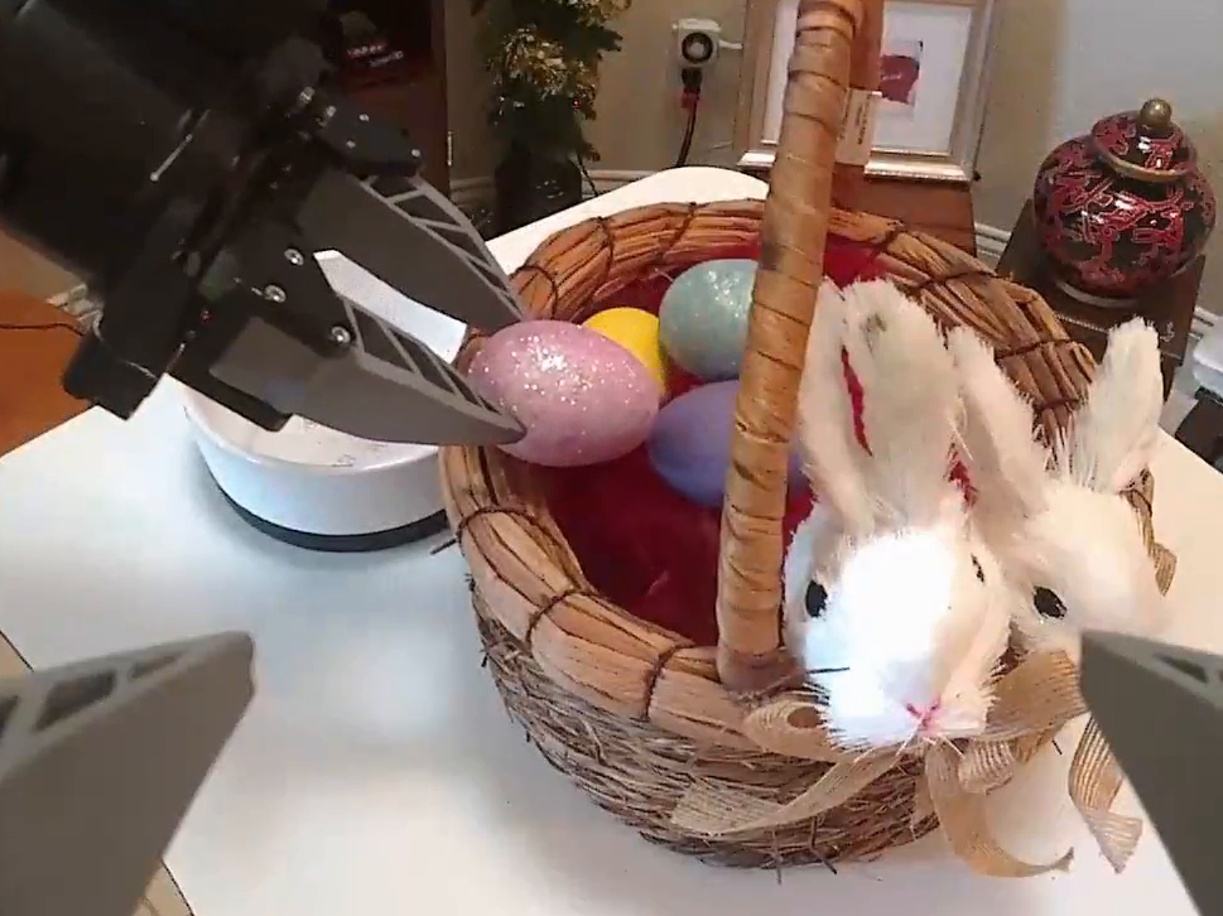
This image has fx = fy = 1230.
<question>What's the camera's distance to the pink glitter egg?
(A) 2.201 meters
(B) 1.182 meters
(C) 0.341 meters
(D) 0.634 meters</question>
<answer>(C)</answer>
<question>The pink glitter egg — how wide is it in reality?
(A) 0.041 meters
(B) 0.097 meters
(C) 0.063 meters</question>
<answer>(A)</answer>
